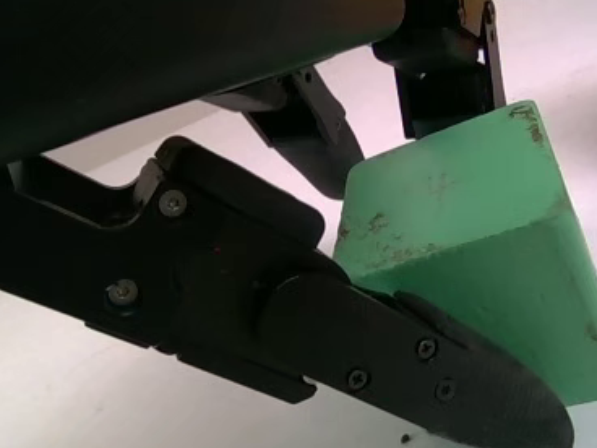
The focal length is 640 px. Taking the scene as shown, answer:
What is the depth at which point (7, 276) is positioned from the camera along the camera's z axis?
7.7cm

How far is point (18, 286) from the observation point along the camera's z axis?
0.256 ft

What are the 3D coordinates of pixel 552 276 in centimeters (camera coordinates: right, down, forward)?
(4.7, 1.0, 11.5)

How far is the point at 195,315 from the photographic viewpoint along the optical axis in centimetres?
8.7

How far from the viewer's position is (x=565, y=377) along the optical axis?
13.3cm

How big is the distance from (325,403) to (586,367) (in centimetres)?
7.5

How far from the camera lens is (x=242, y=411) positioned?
0.196m

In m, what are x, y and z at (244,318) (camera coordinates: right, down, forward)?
(-0.007, 0.013, 0.089)

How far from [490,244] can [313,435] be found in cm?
8.6

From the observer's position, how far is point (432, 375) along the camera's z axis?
99 mm

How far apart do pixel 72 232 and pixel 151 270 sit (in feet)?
0.035

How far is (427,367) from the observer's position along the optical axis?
3.86 inches

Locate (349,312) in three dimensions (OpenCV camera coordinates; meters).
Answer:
(0.007, 0.012, 0.091)

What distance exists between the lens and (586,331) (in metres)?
0.124

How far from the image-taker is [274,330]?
0.089 metres
